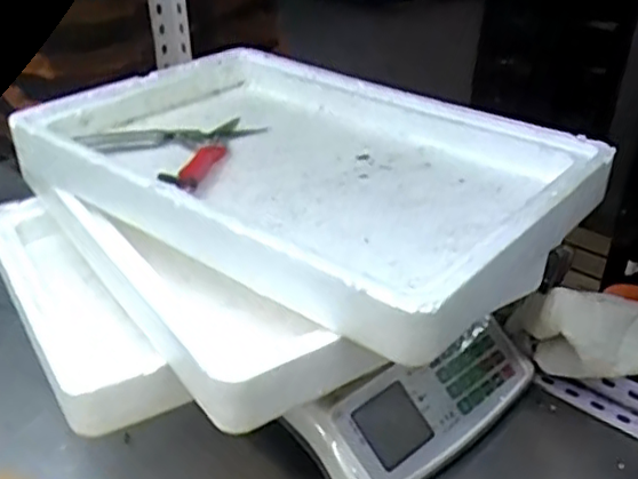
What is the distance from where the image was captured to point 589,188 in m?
0.540

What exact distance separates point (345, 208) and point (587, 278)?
1605 millimetres

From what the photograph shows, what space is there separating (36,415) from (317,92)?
42.2 centimetres

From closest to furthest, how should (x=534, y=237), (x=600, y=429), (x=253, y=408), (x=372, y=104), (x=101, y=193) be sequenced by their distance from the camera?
(x=253, y=408) < (x=534, y=237) < (x=101, y=193) < (x=600, y=429) < (x=372, y=104)

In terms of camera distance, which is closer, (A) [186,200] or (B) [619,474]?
(A) [186,200]

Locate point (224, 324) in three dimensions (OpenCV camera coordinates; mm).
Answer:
(-71, 64, 534)

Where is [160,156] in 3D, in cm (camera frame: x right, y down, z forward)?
(-14.2, -7.5, 63.5)

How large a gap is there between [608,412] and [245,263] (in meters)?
0.389

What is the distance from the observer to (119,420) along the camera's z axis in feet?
1.586

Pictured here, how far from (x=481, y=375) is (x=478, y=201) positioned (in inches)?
6.65

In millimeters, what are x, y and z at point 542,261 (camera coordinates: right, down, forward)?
(168, 16, 532)

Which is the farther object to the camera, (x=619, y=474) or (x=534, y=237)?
(x=619, y=474)

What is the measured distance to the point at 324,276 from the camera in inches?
16.65

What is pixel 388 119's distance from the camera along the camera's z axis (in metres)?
0.707

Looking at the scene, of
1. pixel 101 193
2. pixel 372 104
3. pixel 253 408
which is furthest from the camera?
pixel 372 104

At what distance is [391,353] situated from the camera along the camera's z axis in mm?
416

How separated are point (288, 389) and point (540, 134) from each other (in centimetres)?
32.4

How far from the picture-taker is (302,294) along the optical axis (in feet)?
1.466

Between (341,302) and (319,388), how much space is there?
0.062 metres

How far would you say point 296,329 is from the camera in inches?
18.94

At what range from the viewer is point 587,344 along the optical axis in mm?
594

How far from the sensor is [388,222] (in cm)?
53.7
